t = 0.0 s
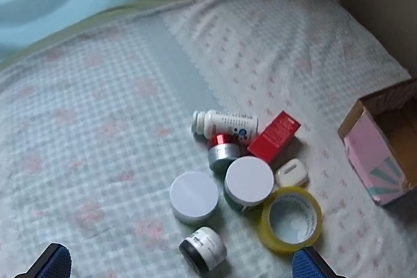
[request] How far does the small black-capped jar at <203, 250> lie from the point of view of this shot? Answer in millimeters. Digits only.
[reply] 326
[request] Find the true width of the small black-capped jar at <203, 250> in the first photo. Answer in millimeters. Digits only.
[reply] 53
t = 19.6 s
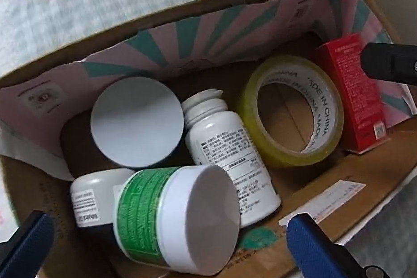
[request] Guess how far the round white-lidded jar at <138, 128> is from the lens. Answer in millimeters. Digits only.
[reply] 197
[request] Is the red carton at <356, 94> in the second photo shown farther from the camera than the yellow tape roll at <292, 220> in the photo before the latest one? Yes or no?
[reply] no
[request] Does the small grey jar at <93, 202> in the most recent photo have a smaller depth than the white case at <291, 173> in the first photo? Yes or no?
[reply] yes
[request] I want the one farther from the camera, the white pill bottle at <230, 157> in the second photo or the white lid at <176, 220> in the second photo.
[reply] white pill bottle
